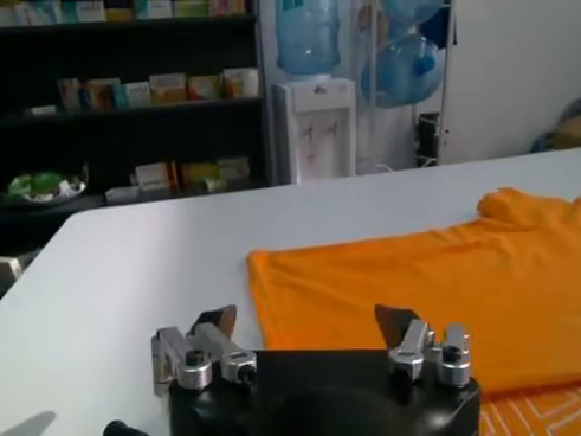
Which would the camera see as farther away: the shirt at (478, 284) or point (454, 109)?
point (454, 109)
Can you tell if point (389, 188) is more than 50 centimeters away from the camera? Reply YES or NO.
YES
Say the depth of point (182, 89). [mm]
roughly 1665 millimeters
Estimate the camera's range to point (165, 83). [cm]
roughly 165.2 centimeters
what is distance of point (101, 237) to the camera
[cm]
roughly 55.8 centimeters
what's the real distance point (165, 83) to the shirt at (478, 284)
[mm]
roughly 1583 millimeters
